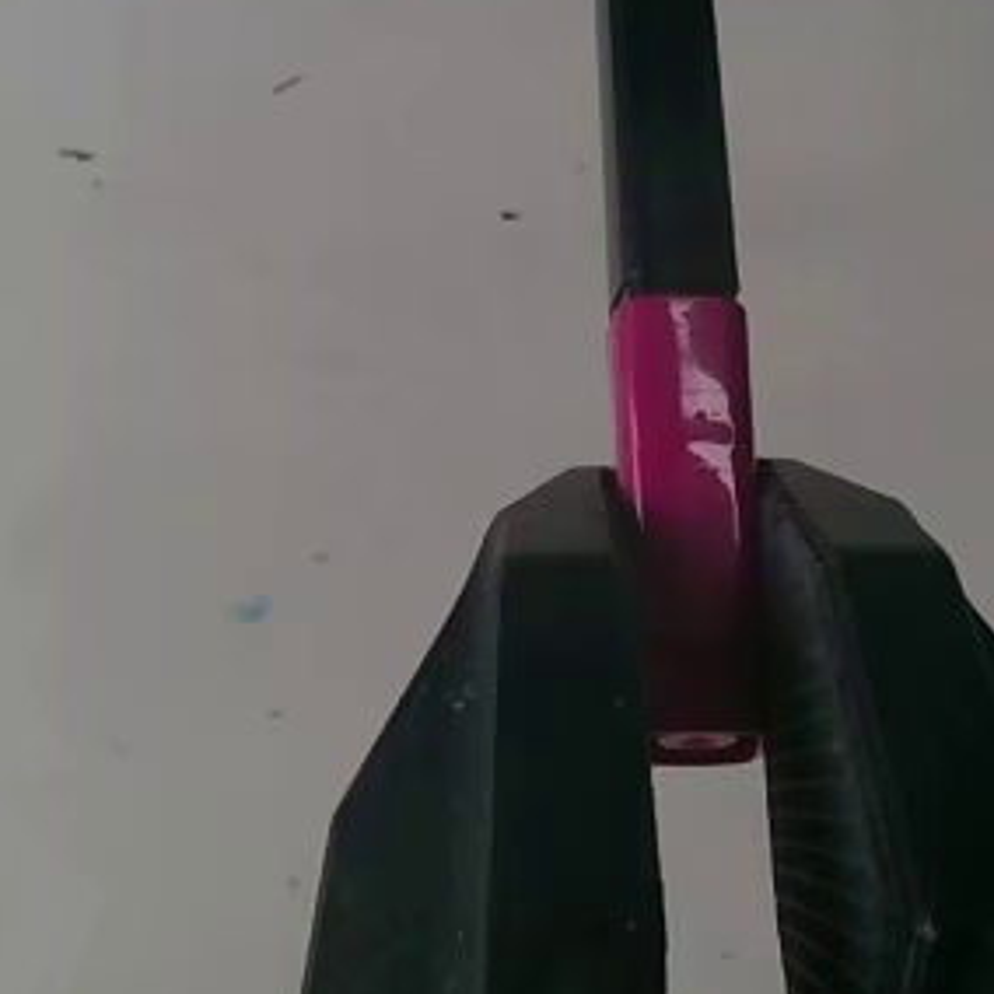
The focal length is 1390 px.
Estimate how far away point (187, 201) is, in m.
0.20
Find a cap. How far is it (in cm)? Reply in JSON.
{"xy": [684, 439], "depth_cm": 9.7}
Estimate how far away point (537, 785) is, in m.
0.06
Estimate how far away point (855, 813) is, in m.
0.07
